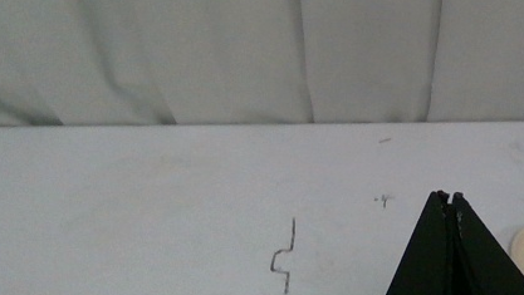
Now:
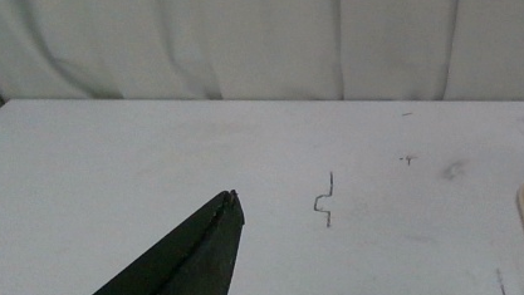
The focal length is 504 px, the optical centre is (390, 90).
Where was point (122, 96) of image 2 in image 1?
[60, 122]
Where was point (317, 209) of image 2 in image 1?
[274, 268]
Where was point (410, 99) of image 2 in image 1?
[388, 122]
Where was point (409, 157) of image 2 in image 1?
[385, 197]
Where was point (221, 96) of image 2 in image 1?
[174, 120]
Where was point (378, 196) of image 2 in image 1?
[347, 249]
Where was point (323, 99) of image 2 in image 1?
[289, 124]
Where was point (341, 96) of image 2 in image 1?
[310, 118]
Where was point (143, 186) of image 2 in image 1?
[73, 240]
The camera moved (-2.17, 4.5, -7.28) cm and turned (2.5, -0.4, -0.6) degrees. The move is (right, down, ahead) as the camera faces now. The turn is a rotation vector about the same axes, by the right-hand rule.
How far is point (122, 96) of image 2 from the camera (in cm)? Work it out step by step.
Same point in image 1: (60, 122)
Lens distortion: small
With the camera's turn undone = (60, 122) rotated by (-2.5, 0.4, 0.6) degrees = (63, 141)
Parallax in x = 63 - 122 = -59 px
Pixels from centre = 63 - 390 = -327 px
Depth = (focal length * move right - pixels from centre * move ahead) / parallax = (504 * (-2.17) - (-327) * (-7.28)) / (-59) = (-1093.68 - 2380.56) / (-59) = -3474.24 / (-59) = 58.9 cm
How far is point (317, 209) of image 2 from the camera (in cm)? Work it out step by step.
Same point in image 1: (274, 268)
Lens distortion: small
With the camera's turn undone = (274, 268) rotated by (-2.5, 0.4, 0.6) degrees = (274, 292)
Parallax in y = 292 - 209 = 83 px
Pixels from centre = 292 - 90 = 202 px
Depth = (focal length * move down - pixels from centre * move ahead) / parallax = (504 * 4.5 - 202 * (-7.28)) / 83 = (2268 - (-1470.56)) / 83 = 3738.56 / 83 = 45.0 cm
